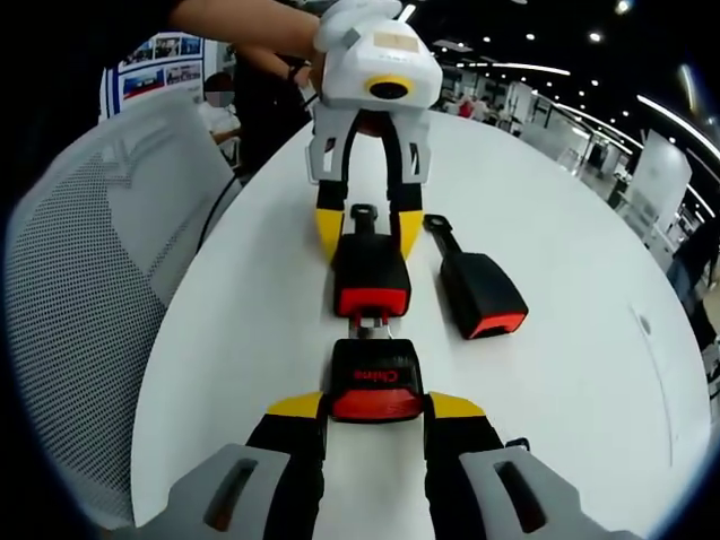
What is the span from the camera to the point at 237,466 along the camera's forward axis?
0.045 meters

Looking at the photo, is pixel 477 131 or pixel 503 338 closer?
pixel 503 338

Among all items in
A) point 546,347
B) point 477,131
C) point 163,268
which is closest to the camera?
point 546,347

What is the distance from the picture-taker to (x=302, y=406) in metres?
0.085

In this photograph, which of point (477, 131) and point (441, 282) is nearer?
point (441, 282)

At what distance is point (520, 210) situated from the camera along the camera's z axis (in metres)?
0.324

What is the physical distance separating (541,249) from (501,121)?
5642 millimetres

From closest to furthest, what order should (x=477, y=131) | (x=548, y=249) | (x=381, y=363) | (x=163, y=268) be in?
1. (x=381, y=363)
2. (x=163, y=268)
3. (x=548, y=249)
4. (x=477, y=131)

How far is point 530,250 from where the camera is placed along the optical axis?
0.249m

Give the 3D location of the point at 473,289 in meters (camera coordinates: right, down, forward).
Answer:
(0.081, 0.014, 0.158)

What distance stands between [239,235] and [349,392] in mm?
205

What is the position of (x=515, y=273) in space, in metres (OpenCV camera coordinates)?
(0.165, 0.003, 0.215)

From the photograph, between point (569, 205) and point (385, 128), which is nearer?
point (385, 128)

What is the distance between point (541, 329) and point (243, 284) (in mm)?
268

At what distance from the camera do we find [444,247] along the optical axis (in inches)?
8.81

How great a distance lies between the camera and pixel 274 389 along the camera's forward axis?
12.9cm

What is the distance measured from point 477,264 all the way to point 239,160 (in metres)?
1.572

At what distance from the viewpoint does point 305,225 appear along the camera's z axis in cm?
24.8

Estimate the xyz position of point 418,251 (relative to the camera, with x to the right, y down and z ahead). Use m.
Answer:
(0.057, -0.018, 0.227)

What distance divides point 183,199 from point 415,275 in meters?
0.269

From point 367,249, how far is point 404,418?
0.121 metres

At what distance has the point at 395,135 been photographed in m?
0.169

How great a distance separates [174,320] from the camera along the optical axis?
0.155m
